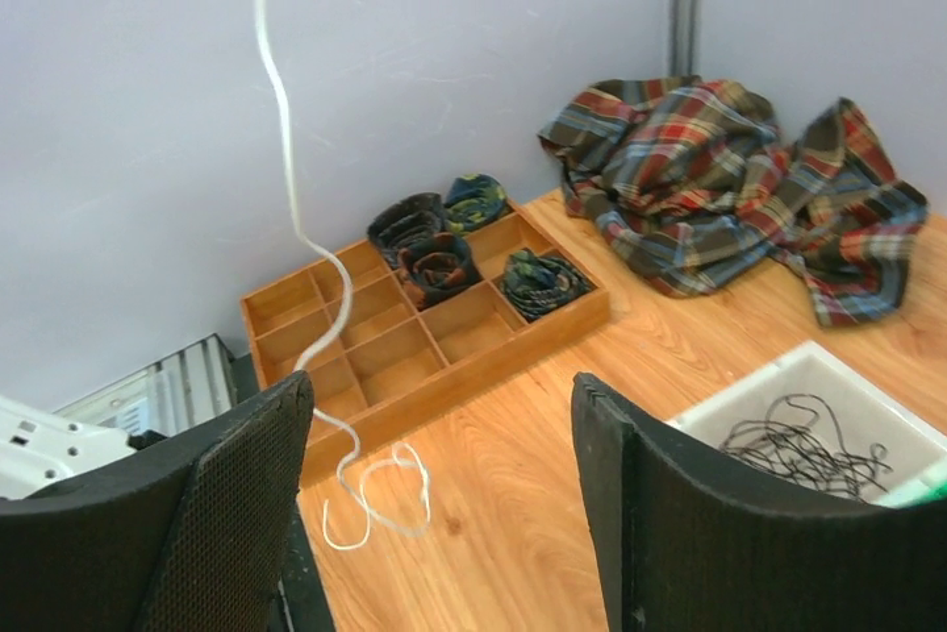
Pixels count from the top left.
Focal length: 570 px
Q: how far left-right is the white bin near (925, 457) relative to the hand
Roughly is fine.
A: right 297 mm
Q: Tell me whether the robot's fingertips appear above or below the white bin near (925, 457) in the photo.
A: above
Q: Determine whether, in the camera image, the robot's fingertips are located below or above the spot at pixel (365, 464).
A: above
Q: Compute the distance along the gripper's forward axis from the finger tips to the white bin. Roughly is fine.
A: 79 mm
